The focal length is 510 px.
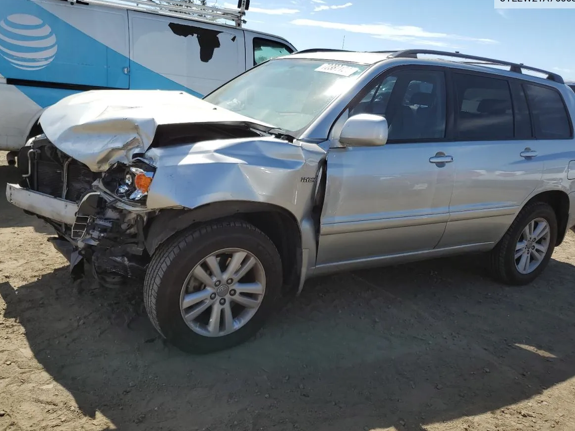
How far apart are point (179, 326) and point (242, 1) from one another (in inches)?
233

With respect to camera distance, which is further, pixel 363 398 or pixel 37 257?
pixel 37 257

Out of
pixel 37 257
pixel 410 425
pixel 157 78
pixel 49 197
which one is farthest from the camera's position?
pixel 157 78

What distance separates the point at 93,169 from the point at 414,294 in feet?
9.14

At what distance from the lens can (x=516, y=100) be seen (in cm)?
442

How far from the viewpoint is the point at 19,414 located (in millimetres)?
2445

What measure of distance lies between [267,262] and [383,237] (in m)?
0.97

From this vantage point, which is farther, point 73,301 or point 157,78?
point 157,78

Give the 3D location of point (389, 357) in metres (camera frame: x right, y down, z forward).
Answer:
(0.67, 0.94, 3.33)

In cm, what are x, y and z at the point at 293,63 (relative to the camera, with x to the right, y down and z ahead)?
(5, -124, 415)

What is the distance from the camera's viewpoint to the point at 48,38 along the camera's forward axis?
5.79 metres

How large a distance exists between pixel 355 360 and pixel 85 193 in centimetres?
194

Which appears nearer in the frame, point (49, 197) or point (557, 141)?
point (49, 197)

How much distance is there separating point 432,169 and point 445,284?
1442 millimetres

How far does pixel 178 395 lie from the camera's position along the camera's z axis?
271 cm

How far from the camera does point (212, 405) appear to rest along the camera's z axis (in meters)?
2.67

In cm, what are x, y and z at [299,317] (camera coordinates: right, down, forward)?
(9, 74, 368)

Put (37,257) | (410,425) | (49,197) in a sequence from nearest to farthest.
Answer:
1. (410,425)
2. (49,197)
3. (37,257)

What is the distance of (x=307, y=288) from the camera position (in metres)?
4.14

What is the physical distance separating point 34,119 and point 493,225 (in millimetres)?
4947

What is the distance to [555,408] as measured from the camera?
10.0 ft

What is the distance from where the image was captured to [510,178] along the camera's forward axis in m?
4.21

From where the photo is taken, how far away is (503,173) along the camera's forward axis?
4145 millimetres
